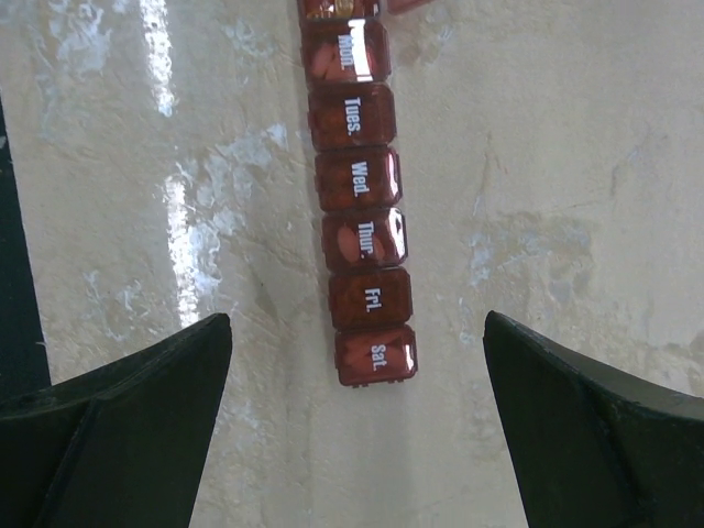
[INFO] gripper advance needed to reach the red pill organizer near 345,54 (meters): 0.118
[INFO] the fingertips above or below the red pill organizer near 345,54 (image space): below
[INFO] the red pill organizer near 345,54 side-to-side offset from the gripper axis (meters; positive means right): -0.005
